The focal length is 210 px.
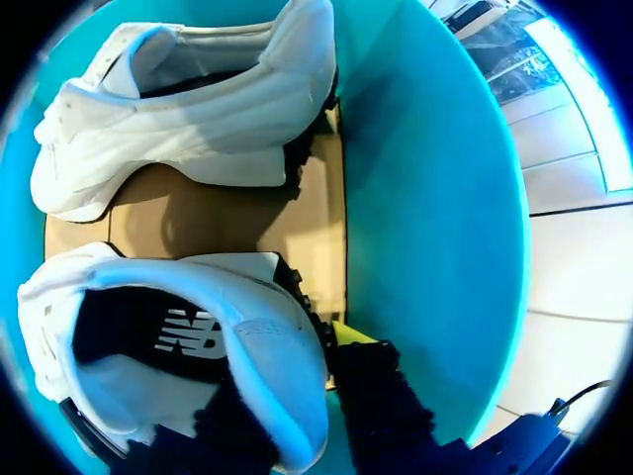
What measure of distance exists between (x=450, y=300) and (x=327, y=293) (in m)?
0.104

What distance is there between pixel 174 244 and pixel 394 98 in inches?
7.10

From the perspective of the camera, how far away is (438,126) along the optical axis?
0.070 meters

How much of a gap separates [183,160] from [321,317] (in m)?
0.149

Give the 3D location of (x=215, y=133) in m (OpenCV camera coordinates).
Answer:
(-0.047, -0.052, 0.081)

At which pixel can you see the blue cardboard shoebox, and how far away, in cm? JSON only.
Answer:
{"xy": [425, 228], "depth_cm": 8.6}

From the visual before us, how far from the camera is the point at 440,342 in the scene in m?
0.071

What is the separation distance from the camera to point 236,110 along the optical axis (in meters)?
0.071

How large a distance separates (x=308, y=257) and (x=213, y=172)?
94mm

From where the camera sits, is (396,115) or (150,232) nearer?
(396,115)

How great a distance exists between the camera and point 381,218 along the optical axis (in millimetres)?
122

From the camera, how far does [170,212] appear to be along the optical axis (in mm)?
133

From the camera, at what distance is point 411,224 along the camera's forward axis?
9.5 cm

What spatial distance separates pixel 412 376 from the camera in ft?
0.274

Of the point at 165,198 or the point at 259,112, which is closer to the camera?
the point at 259,112

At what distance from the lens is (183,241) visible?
0.446ft

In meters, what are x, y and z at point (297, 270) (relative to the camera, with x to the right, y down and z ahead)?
(-0.013, 0.021, 0.155)

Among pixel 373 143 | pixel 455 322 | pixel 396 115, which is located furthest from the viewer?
pixel 373 143
